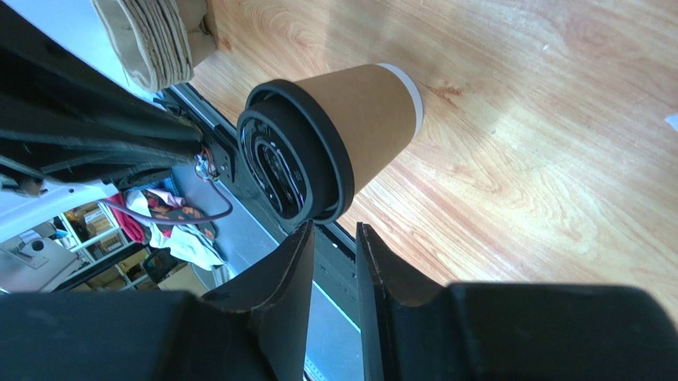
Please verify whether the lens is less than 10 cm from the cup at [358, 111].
Nope.
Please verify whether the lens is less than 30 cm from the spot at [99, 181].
Yep.
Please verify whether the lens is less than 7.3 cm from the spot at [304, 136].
Nope.
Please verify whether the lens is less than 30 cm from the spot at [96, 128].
Yep.
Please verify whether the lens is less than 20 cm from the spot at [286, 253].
Yep.
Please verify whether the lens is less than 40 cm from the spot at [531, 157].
Yep.
